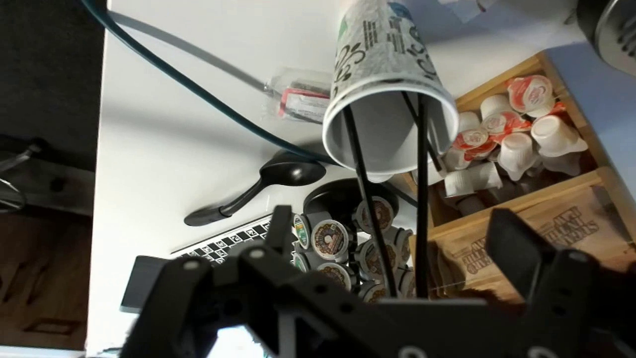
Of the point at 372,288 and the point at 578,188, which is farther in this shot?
the point at 372,288

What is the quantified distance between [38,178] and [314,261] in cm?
223.1

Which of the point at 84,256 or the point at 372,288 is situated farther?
the point at 84,256

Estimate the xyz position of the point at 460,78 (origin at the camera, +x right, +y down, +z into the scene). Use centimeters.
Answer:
(13.9, -10.1, 36.1)

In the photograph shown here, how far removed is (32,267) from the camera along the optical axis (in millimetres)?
2141

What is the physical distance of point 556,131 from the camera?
0.34 metres

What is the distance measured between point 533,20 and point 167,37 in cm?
31.3

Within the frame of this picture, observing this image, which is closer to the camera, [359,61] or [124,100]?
[359,61]

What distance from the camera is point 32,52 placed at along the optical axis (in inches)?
53.03

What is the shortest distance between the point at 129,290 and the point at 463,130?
0.95 m

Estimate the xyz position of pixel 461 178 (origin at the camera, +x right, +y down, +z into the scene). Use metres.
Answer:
(0.156, -0.003, 0.402)

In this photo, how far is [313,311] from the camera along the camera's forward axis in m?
0.08

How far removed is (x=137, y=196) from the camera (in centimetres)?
55.6

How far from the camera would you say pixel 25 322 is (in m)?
2.01

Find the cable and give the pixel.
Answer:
(198, 92)

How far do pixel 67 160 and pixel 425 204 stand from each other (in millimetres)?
2196

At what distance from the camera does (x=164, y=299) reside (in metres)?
0.09

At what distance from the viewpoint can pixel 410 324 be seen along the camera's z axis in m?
0.09
